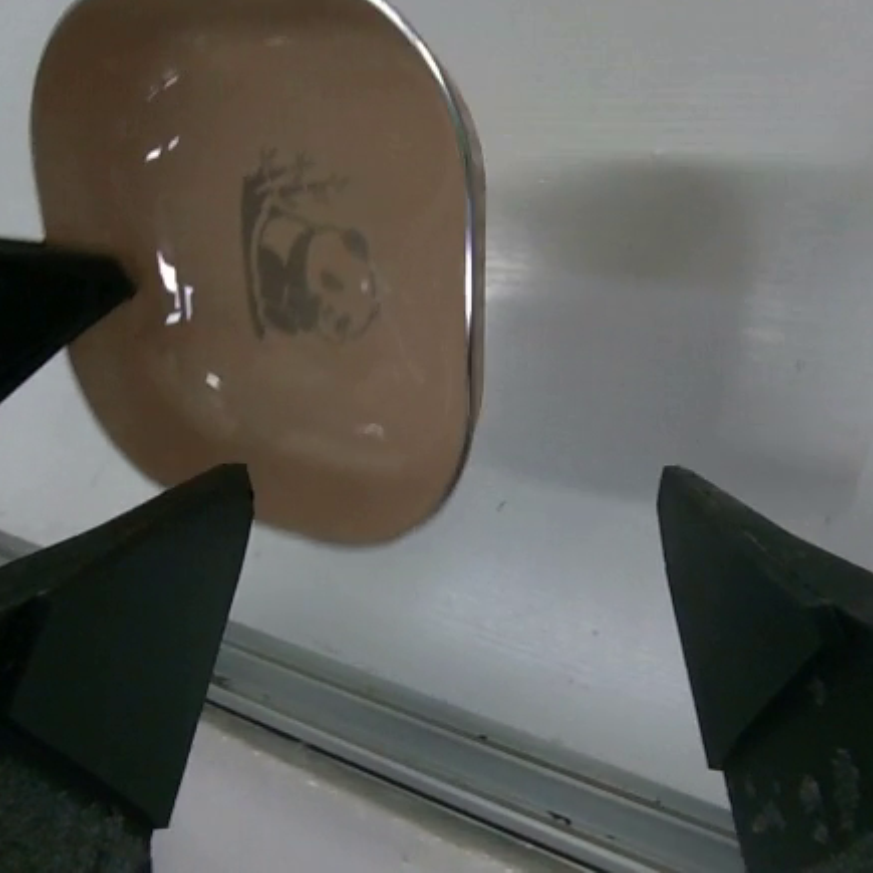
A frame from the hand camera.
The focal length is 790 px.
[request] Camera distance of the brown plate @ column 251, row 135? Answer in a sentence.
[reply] The brown plate sits about 9.1 in away.
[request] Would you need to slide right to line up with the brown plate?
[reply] No.
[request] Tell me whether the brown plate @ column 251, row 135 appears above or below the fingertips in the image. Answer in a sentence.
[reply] The brown plate @ column 251, row 135 appears above the fingertips in the image.
